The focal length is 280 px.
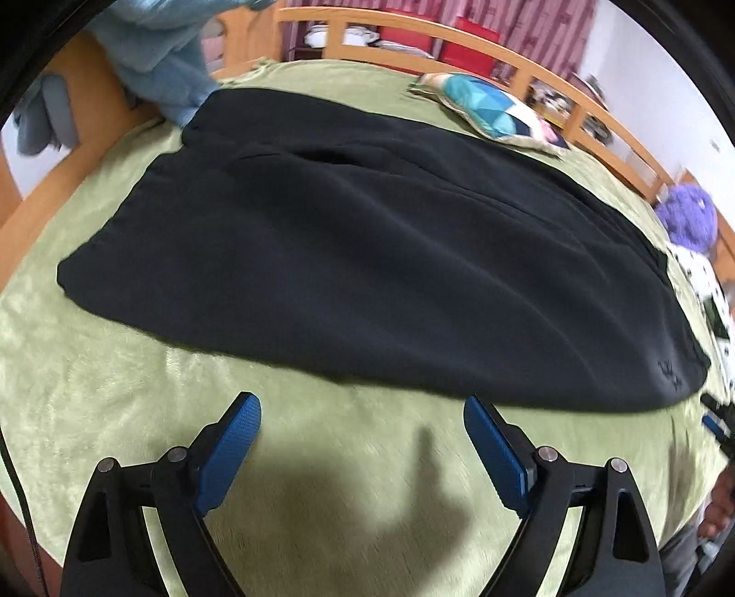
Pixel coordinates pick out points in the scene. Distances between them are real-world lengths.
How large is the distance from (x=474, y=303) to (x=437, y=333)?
36 millimetres

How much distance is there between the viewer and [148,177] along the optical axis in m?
0.204

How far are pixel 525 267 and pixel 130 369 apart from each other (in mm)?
301

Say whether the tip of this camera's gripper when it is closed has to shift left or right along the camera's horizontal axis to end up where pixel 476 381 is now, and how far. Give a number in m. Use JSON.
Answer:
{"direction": "right", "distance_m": 0.067}

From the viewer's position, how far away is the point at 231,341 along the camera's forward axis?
148mm

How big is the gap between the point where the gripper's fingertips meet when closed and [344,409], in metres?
0.023

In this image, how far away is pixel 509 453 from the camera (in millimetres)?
72

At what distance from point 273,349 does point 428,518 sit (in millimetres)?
125

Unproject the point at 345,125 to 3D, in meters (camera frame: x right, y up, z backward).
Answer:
(-0.023, 0.248, -0.298)

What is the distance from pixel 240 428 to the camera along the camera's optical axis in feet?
0.307

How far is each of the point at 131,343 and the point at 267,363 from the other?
9.9 centimetres

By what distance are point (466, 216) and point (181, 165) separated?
28.6 cm

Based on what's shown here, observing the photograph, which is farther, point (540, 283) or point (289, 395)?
point (540, 283)

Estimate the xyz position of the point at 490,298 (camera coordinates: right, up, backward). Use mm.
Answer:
(86, 14, -178)

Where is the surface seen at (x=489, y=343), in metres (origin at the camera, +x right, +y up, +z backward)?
(0.079, -0.015, -0.165)

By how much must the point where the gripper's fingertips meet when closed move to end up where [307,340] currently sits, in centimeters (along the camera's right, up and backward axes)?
(-3.0, 2.3, -2.1)

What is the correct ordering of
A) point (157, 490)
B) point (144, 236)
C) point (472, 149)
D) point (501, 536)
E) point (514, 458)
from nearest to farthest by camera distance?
point (157, 490), point (514, 458), point (501, 536), point (144, 236), point (472, 149)

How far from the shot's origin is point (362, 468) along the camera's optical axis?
13.0 centimetres

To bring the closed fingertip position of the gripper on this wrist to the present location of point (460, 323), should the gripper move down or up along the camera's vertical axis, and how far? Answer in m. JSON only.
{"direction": "up", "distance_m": 0.032}

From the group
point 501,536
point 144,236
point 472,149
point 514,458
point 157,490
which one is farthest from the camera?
point 472,149

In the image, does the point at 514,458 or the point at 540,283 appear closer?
the point at 514,458

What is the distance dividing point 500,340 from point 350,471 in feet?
0.393

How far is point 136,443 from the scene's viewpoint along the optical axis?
10.9cm

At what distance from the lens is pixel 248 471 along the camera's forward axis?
0.119 metres

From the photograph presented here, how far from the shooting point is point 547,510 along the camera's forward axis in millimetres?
45

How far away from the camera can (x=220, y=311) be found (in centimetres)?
15.4

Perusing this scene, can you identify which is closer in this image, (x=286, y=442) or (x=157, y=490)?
(x=157, y=490)
